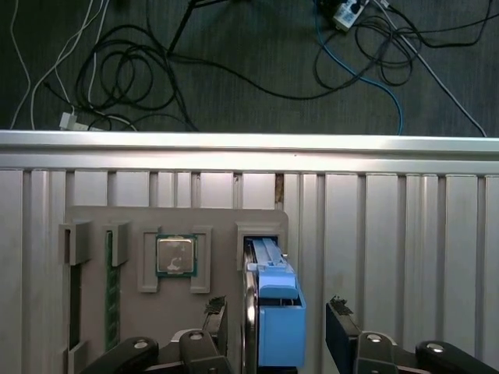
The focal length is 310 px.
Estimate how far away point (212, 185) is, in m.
0.292
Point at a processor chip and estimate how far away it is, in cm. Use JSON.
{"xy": [175, 249], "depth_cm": 27.1}
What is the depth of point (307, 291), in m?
0.294
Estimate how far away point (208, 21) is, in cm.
111.6
